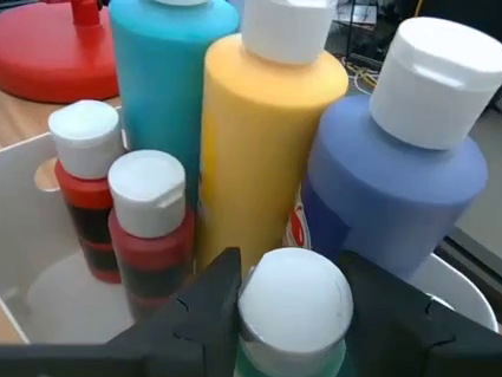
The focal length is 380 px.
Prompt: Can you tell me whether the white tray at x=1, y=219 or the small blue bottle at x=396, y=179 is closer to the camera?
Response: The small blue bottle

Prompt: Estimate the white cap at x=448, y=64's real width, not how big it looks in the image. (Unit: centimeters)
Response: ~2.5 centimeters

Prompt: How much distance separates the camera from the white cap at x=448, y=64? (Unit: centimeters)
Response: ~8.1 centimeters

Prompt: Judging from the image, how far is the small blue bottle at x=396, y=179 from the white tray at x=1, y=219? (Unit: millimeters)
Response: ~171 millimeters

